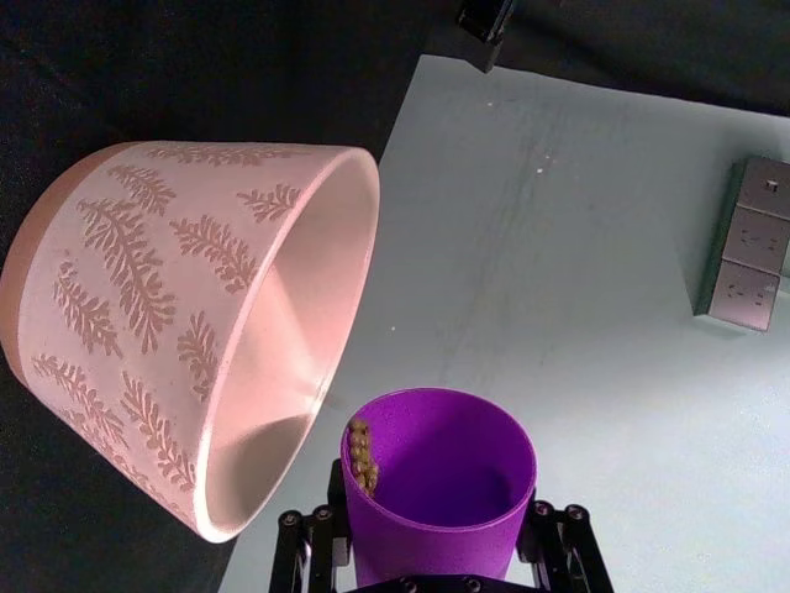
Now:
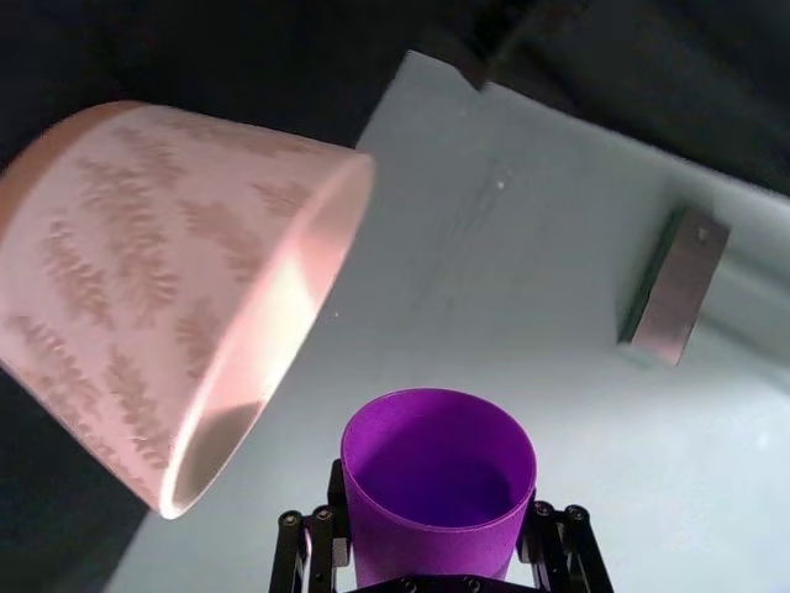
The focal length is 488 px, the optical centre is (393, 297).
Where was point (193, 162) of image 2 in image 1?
[182, 184]
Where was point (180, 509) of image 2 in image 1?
[227, 532]
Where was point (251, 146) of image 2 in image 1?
[237, 159]
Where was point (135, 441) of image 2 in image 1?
[160, 466]
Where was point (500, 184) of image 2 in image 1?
[539, 170]
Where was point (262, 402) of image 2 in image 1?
[308, 415]
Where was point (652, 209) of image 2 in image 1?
[708, 167]
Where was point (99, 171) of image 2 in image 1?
[98, 209]
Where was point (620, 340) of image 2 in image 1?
[695, 312]
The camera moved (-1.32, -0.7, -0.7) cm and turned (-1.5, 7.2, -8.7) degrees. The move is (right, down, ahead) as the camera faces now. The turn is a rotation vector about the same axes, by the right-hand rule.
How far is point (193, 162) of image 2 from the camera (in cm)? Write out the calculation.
In image 1: (182, 184)
Lens distortion: small
Corrected for the turn = (182, 184) rotated by (1.5, -7.2, 8.7) degrees = (125, 125)
Disparity in x = 125 − 193 = -68 px
Pixels from centre = 125 − 393 = -268 px
Depth = (focal length × move right − pixels from centre × move ahead) / disparity = (488 × (-1.32) − (-268) × (-0.7)) / (-68) = (-644.16 − 187.6) / (-68) = -831.76 / (-68) = 12.2 cm
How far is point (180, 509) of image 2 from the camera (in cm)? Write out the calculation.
In image 1: (227, 532)
Lens distortion: small
Corrected for the turn = (227, 532) rotated by (1.5, -7.2, 8.7) degrees = (123, 496)
Disparity in x = 123 − 180 = -57 px
Pixels from centre = 123 − 393 = -270 px
Depth = (focal length × move right − pixels from centre × move ahead) / disparity = (488 × (-1.32) − (-270) × (-0.7)) / (-57) = (-644.16 − 189) / (-57) = -833.16 / (-57) = 14.6 cm
